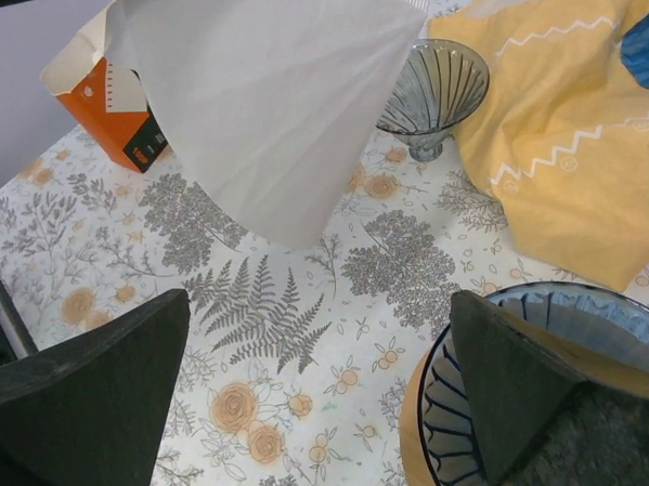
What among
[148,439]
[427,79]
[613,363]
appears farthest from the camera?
[427,79]

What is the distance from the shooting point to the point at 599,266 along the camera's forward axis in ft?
1.11

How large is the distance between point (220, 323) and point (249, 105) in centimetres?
30.0

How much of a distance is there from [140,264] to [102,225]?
0.280ft

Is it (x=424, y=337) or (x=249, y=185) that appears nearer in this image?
(x=249, y=185)

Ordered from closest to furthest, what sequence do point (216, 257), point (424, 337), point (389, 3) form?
point (389, 3)
point (424, 337)
point (216, 257)

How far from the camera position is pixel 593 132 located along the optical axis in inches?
13.11

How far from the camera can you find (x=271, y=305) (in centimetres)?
41.8

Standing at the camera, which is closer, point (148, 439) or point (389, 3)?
point (148, 439)

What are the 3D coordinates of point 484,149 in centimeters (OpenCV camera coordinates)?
(12.4, -7.2, 36.3)

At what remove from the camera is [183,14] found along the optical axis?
12.9 cm

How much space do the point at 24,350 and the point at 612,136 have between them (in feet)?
1.80

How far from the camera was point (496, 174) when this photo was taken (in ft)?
1.13

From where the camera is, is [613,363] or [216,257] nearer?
[613,363]

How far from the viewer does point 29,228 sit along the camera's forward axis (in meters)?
0.56

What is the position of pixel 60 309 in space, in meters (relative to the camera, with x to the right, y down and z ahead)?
(-0.275, 0.069, 0.481)

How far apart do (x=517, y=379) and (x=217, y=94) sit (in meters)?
0.12

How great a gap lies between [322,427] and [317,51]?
28.4 centimetres

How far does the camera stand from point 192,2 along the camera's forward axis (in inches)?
5.07

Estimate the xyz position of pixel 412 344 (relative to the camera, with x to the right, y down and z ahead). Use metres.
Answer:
(0.069, 0.080, 0.369)

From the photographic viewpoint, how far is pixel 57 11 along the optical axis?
588mm

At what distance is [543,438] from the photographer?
0.284 ft

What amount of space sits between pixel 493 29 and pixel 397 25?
0.36m
